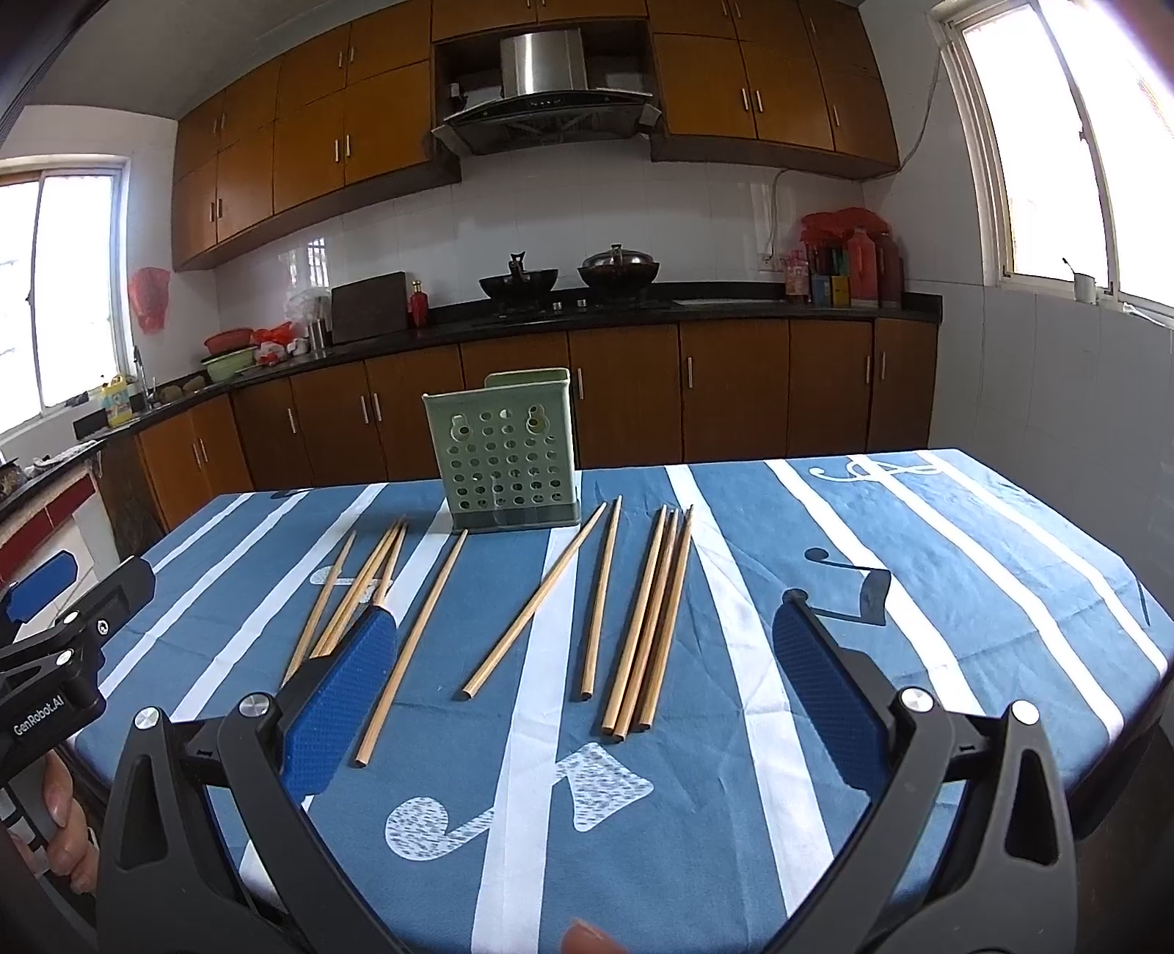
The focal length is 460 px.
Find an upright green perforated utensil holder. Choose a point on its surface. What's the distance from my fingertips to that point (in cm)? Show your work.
Where the fingertips would meet: pixel (590, 601), depth ≈ 12.9 cm
Upright green perforated utensil holder: pixel (507, 455), depth ≈ 40.5 cm
Ahead = object depth - fingertip depth = 40.5 - 12.9 = 27.6 cm
Right of the fingertips ≈ -7.3 cm
Down from the fingertips ≈ -5.6 cm
Distance = √(ahead² + right² + down²) = √(27.6² + (-7.3)² + (-5.6)²) = 29.1 cm
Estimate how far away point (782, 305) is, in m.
1.57
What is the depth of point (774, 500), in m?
0.45
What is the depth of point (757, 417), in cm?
155.9
